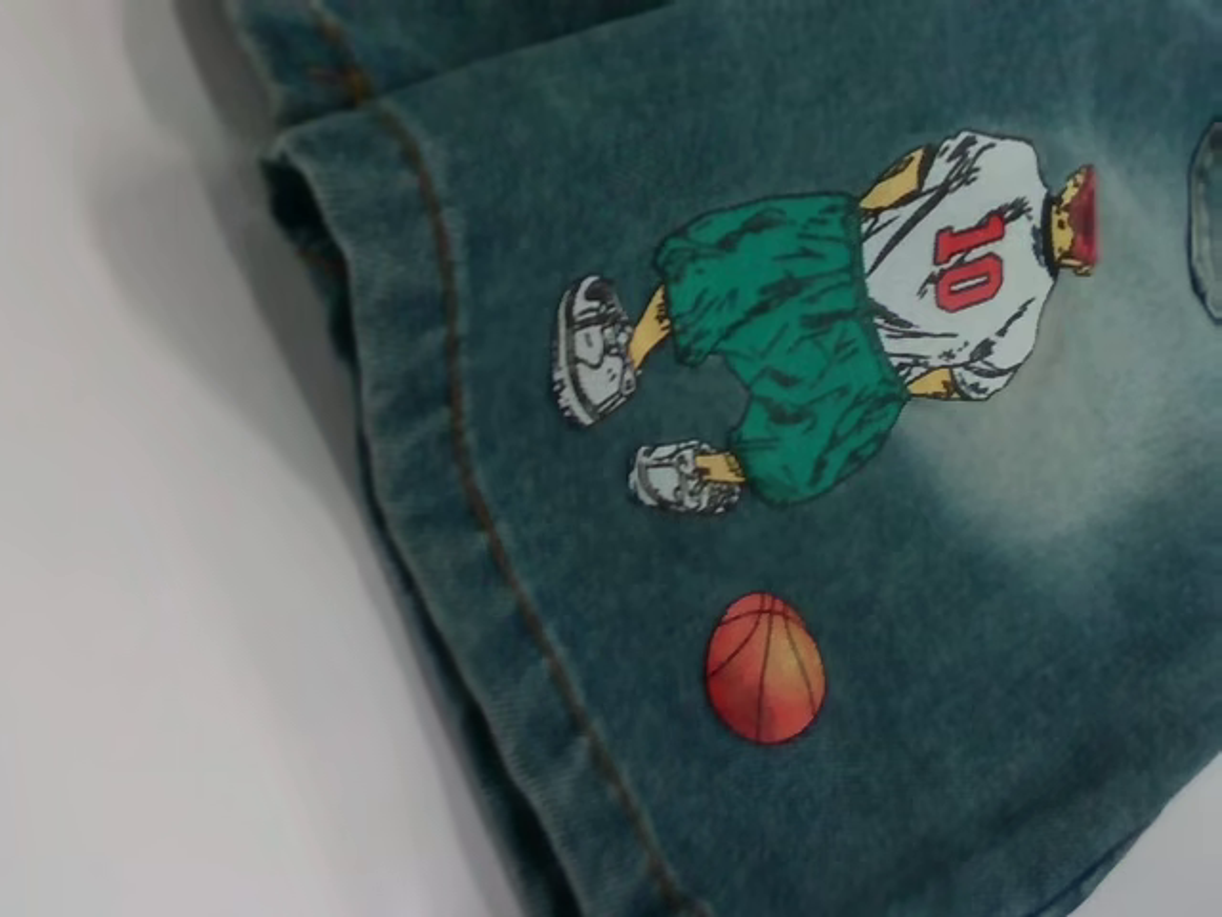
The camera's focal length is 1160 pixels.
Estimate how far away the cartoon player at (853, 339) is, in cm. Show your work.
Physical size ≈ 5.4 cm
Edge pixels: (779, 198), (896, 421)
Size in pixels = √((896 - 779)² + (421 - 198)²) = 252 px
Depth = focal length × physical size / size in pixels = 1160 × 5.4 / 252 = 24.9 cm
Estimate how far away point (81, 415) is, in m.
0.166
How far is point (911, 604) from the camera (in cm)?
24.1
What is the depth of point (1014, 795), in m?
0.244
